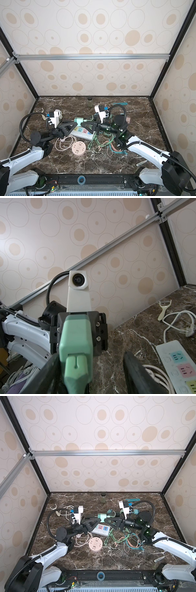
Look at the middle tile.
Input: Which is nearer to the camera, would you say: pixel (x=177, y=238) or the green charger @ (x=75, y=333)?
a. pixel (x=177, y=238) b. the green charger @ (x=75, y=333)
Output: b
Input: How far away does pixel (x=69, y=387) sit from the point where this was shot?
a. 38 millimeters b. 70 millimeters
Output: b
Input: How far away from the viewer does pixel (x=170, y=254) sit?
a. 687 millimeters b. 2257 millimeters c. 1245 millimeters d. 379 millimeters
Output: a
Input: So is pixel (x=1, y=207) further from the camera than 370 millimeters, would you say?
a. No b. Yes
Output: b
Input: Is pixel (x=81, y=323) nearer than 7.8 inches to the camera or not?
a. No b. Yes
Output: b
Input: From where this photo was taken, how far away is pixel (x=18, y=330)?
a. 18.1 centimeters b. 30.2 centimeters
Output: b
